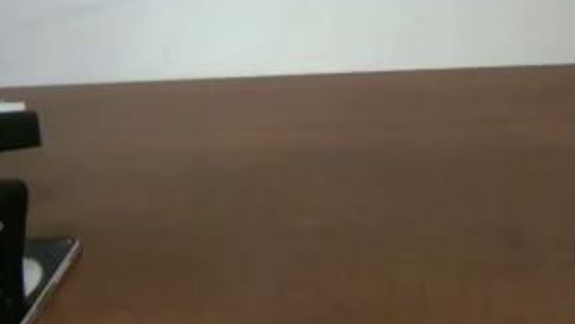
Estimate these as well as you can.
1. Taking depth into account, what's the distance between point (176, 321) and point (344, 20) (centimeters)? Reply in plain English.
Roughly 34.4 centimetres in a straight line.
2. Work out which of point (93, 273) and point (176, 321) is closer to the camera. Reply in plain English.
Point (176, 321) is closest.
3. Work out whether point (259, 295) or point (344, 20) is the more distant one. Reply in plain English.
The more distant is point (344, 20).
4. Work out which of point (52, 283) and point (240, 20) is closer to the camera. Reply in plain English.
I'd say point (52, 283).
5. depth from camera for point (267, 307)
Measure in centimeters. Reply in plain English.
Roughly 36.7 centimetres.
6. How long would a straight line from point (240, 20) to point (52, 283) be (centimeters)? Reply in plain English.
About 31.9 centimetres, straight-line.
